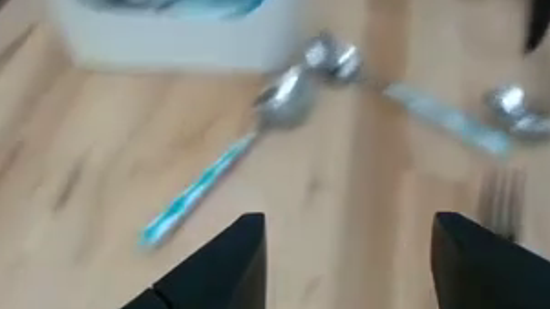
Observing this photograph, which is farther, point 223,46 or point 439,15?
point 439,15

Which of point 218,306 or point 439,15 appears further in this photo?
point 439,15

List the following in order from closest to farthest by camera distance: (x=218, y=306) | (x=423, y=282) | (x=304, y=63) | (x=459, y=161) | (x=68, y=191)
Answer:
(x=218, y=306)
(x=423, y=282)
(x=68, y=191)
(x=459, y=161)
(x=304, y=63)

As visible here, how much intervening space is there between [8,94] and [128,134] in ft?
0.328

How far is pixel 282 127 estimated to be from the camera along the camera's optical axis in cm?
42.6

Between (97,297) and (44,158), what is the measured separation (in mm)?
115

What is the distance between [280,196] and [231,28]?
0.129 m

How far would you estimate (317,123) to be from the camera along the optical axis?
16.96 inches

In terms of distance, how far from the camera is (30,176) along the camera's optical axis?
1.262 feet

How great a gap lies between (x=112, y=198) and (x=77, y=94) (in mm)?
105

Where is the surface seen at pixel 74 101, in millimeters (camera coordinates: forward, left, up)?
(434, 145, 39)

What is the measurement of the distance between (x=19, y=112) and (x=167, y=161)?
0.117 meters

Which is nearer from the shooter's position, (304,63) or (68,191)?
(68,191)

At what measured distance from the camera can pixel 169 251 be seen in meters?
0.351

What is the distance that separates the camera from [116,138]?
411mm

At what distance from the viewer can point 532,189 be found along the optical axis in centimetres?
39.6

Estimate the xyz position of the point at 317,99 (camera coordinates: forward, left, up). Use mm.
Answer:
(448, -32, 42)

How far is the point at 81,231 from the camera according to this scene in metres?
0.358

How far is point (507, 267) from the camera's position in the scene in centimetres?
8.1

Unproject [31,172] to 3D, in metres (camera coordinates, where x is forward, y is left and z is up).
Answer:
(0.387, 0.156, -0.011)

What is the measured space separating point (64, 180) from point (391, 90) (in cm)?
24.6

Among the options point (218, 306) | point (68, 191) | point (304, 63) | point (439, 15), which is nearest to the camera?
point (218, 306)

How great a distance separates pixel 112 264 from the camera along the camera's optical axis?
0.344 m
